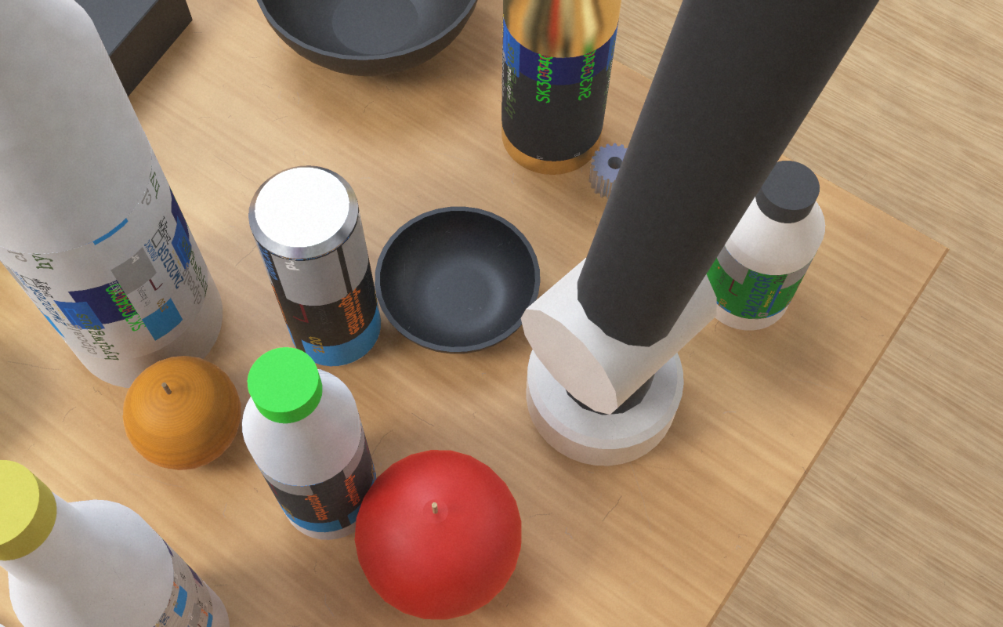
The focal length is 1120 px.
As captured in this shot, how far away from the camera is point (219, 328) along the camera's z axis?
65.4 centimetres

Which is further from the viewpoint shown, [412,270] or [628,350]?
[412,270]

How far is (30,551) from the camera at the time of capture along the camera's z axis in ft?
1.24

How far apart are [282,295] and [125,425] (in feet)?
0.36

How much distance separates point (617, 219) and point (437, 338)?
0.23 metres

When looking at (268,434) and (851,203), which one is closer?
(268,434)

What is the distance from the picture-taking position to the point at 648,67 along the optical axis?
67.33 inches

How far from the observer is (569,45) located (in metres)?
0.60

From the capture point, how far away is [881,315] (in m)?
0.66

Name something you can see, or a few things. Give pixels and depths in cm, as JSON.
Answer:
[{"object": "bowl", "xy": [457, 279], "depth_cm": 66.7}]

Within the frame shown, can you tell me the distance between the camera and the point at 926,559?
1.37 meters

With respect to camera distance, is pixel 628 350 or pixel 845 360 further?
pixel 845 360

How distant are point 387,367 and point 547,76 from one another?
0.619 feet

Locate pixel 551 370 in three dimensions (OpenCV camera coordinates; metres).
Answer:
(0.025, 0.029, 0.562)

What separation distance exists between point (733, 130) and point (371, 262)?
1.211 ft

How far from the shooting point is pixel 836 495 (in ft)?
4.61

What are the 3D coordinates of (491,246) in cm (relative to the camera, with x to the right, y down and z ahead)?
(-0.6, -4.0, 67.2)

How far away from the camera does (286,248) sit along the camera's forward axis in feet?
1.73
